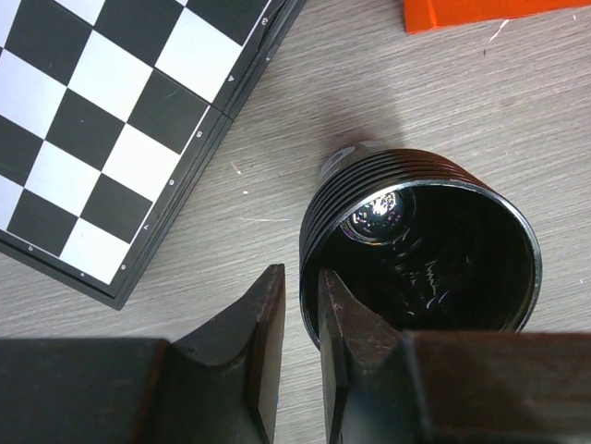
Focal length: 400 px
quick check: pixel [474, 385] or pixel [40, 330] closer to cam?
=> pixel [474, 385]
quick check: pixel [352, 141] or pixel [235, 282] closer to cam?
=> pixel [352, 141]
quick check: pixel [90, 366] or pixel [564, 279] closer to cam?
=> pixel [90, 366]
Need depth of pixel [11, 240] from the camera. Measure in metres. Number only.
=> 0.263
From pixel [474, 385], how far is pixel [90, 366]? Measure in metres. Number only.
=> 0.031
